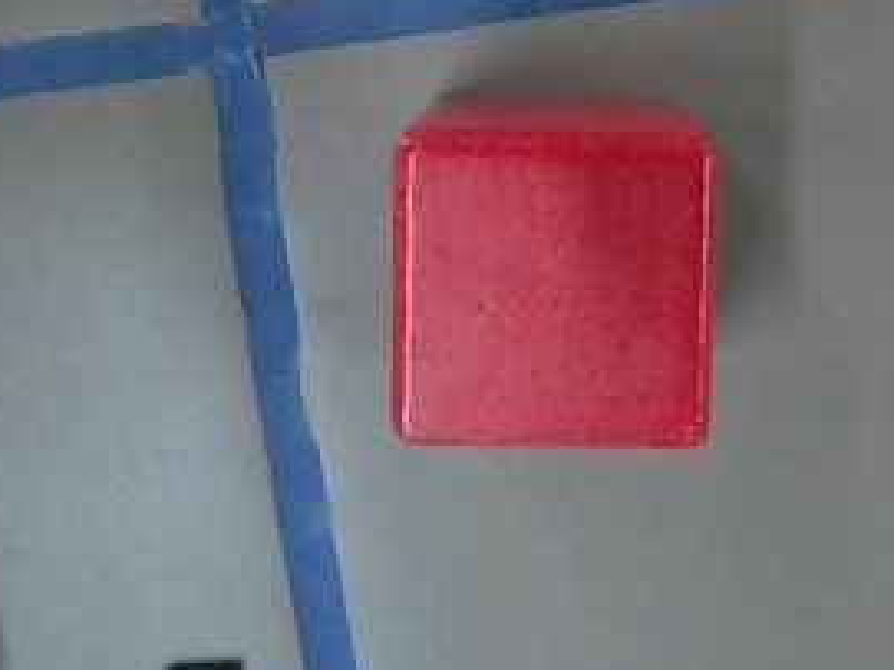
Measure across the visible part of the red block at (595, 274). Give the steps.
Physical span ≈ 4.8 cm
Endpoints: (395, 271), (712, 276)
Span in the image = sqrt((712 - 395)^2 + (276 - 271)^2) = 317 px
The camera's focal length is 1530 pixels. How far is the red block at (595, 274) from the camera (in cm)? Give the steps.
Distance = focal length * physical span / span in the image = 1530 * 4.8 / 317 = 23.2 cm
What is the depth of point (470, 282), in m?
0.23
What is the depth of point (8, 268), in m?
0.28
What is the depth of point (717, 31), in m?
0.28
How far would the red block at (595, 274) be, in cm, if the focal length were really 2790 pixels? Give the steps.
Distance = focal length * physical span / span in the image = 2790 * 4.8 / 317 = 42.2 cm
